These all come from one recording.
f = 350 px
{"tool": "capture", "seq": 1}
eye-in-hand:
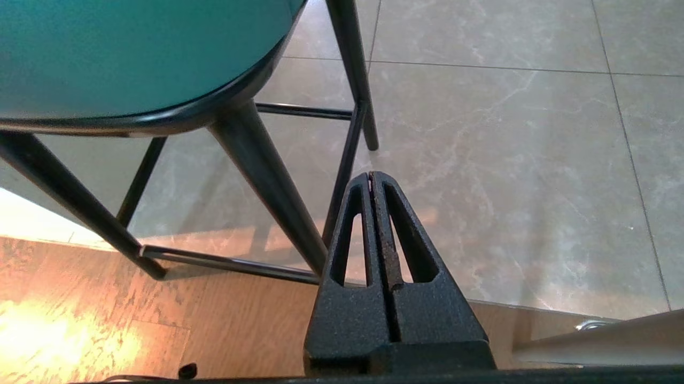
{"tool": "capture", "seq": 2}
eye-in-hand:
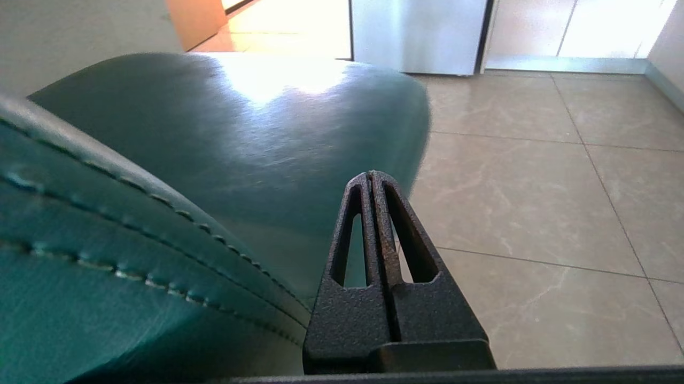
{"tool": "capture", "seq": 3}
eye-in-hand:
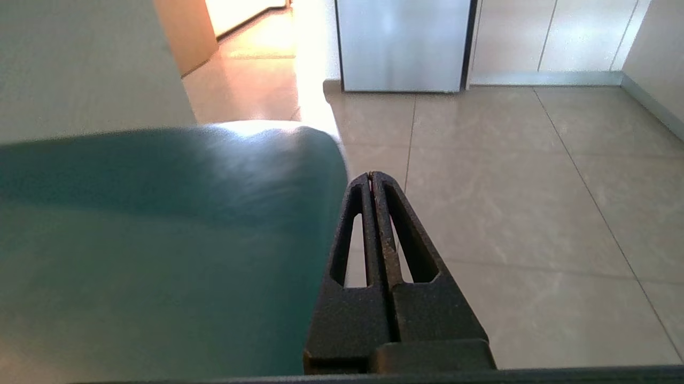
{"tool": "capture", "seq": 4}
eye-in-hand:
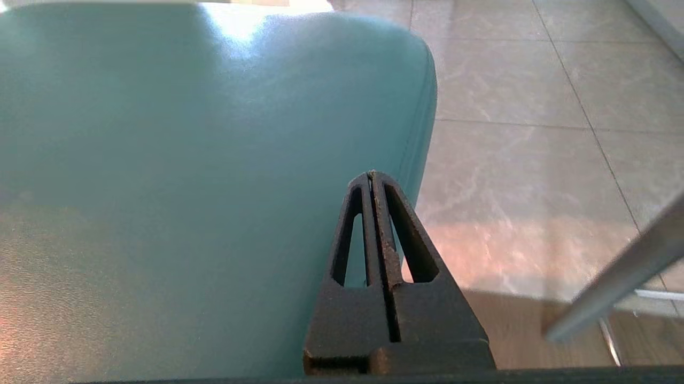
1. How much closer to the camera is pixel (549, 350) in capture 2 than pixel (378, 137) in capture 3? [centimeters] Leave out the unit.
77.4
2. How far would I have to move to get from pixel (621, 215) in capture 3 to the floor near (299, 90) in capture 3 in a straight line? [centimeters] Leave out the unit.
156.4
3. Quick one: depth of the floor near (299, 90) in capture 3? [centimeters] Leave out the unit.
193.9
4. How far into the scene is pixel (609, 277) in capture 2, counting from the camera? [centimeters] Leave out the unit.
83.2
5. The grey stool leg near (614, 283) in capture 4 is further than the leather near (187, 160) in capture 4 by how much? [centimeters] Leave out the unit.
28.2
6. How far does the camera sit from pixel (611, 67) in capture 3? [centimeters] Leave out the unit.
159.2
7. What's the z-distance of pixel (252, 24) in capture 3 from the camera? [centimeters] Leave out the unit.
335.5
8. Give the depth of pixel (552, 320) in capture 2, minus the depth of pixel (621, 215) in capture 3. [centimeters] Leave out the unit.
-25.4
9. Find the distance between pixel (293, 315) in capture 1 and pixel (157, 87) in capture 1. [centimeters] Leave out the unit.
53.7
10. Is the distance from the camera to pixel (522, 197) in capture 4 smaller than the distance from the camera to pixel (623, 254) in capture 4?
no
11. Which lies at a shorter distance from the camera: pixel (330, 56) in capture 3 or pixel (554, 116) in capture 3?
pixel (554, 116) in capture 3
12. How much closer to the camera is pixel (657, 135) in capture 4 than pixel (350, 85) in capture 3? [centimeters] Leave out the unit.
81.8
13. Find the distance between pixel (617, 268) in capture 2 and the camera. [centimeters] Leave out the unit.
84.8
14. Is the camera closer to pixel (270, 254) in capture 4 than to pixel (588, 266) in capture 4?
yes
